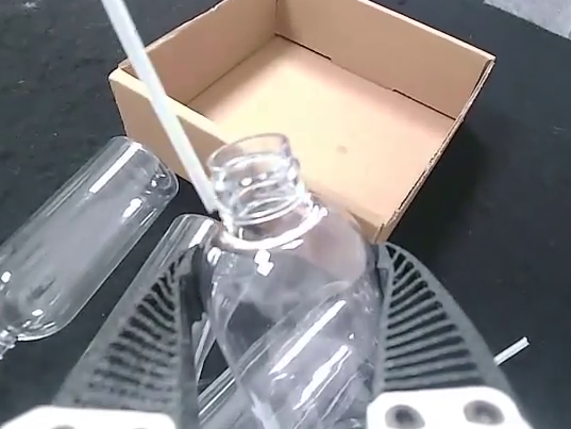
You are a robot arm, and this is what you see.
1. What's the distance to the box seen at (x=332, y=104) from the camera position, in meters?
0.309 meters
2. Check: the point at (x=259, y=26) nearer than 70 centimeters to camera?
yes
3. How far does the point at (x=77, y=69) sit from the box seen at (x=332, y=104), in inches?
6.7 inches
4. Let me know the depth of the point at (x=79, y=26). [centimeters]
35.3 centimeters
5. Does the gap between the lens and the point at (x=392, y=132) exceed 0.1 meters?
yes
